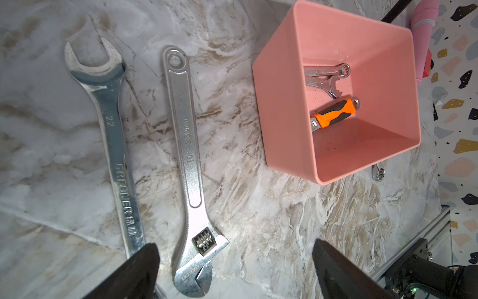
(1) What's the left-right separation from the fingertips to the salmon-pink storage box at (x=321, y=35)? Answer in centimetres.
Solution: Right: 10.0 cm
(2) how much do we shift the wrist sideways to center the fingers on the orange-handled wrench at (x=342, y=109)
Answer in centimetres.
Solution: Right: 17.4 cm
(3) I need the approach-axis distance from the fingertips to the salmon-pink storage box at (x=321, y=35). Answer in centimetres.
Solution: 17.3 cm
(4) I'm trying to aim at the chrome wrench at (x=326, y=84) — tell me the sideways and up/down shift. Answer in centimetres.
Solution: Right: 14.6 cm and up: 6.0 cm
